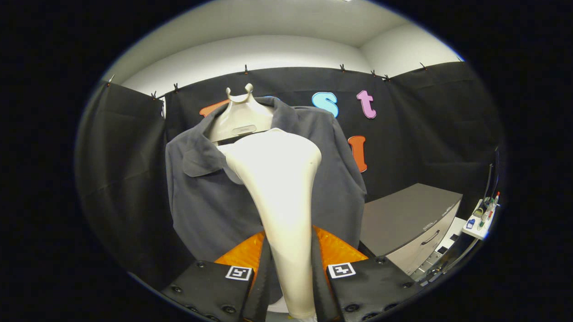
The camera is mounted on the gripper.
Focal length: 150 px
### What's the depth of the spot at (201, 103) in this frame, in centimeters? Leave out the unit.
88.0

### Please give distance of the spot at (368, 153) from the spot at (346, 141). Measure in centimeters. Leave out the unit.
93.6

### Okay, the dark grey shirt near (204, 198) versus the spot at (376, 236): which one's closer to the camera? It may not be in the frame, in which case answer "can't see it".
dark grey shirt near (204, 198)

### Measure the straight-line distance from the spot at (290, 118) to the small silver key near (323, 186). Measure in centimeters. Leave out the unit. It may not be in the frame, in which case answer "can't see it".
can't see it

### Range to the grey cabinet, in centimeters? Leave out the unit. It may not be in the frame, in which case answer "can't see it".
32.5

